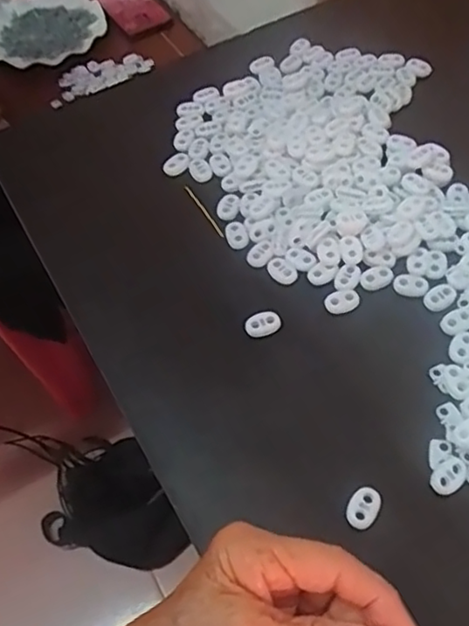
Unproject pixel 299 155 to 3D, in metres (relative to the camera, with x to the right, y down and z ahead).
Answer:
(0.048, -0.117, 0.469)

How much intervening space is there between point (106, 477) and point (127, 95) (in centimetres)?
72.7

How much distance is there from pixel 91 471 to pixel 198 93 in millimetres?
799

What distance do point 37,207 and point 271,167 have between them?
0.406 metres

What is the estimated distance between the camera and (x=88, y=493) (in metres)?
1.121

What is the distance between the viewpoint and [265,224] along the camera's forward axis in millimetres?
446

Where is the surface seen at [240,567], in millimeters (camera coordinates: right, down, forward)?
(3, 107, 261)

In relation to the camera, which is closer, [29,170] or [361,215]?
[361,215]

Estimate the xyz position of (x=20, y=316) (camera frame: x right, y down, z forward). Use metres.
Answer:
(-0.341, 0.007, 1.021)

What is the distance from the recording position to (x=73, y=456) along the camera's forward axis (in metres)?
1.148

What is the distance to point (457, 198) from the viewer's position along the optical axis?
44.5 centimetres

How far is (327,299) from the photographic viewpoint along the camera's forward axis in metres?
0.410

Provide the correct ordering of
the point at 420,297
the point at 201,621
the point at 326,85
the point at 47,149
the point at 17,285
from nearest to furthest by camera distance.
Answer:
the point at 201,621 < the point at 420,297 < the point at 326,85 < the point at 47,149 < the point at 17,285

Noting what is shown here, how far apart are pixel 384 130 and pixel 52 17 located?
0.773 metres

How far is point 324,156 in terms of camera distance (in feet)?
1.537

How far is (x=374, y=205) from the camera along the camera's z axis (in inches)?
17.26

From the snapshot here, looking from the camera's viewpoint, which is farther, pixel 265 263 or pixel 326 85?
pixel 326 85

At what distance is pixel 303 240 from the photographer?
43.2 cm

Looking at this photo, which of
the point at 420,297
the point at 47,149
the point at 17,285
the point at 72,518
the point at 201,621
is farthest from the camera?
the point at 72,518

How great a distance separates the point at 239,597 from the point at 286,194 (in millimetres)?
286

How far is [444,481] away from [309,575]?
4.49 inches

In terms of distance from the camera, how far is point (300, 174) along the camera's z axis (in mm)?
462

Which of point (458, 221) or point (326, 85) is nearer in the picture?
point (458, 221)
